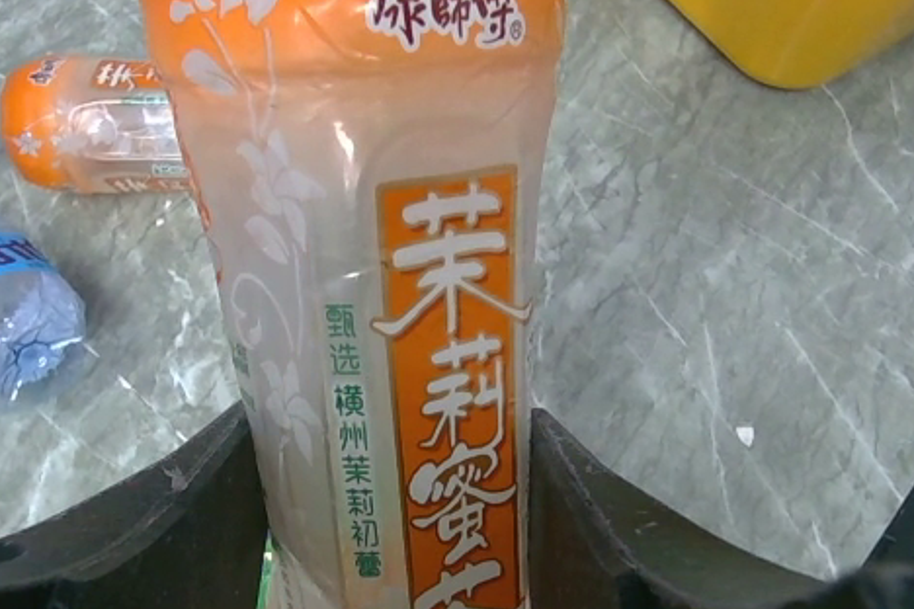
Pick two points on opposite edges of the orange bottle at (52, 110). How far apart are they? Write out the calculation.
Physical size: about 5.9 cm
Edges: (52, 57), (52, 188)
Size in pixels = 188 - 57 = 131 px
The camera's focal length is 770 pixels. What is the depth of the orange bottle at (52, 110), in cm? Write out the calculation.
Distance = focal length * physical size / size in pixels = 770 * 5.9 / 131 = 34.7 cm
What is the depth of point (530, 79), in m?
0.096
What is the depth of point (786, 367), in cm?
36.6
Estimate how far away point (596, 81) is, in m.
0.417
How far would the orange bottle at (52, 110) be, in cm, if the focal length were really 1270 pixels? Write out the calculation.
Distance = focal length * physical size / size in pixels = 1270 * 5.9 / 131 = 57.2 cm
